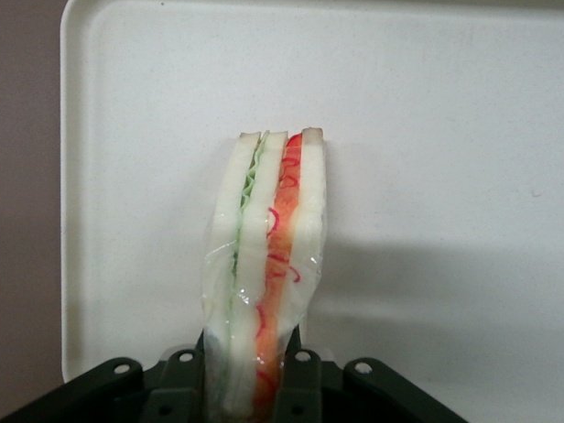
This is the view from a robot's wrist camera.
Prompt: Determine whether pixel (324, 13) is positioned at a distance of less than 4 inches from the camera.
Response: no

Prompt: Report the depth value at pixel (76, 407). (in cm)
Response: 9.2 centimeters

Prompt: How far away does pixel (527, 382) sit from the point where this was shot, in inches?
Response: 8.4 inches

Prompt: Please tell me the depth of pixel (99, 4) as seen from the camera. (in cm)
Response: 20.6 centimeters

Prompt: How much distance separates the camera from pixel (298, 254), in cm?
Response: 14.8 centimeters

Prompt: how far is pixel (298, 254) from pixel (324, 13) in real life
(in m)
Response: 0.142 meters

